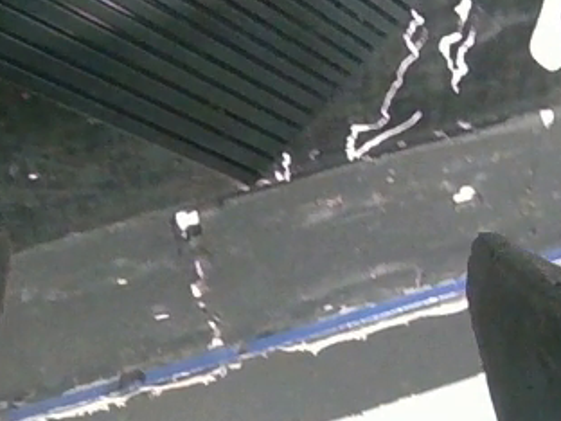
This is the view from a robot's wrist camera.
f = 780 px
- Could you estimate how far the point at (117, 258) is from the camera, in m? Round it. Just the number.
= 0.19
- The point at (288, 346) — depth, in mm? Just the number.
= 240
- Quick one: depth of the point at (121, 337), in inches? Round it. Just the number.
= 9
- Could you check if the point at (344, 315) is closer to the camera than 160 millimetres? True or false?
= false
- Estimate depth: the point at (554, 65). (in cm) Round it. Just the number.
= 19
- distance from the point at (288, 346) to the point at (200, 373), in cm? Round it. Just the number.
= 3
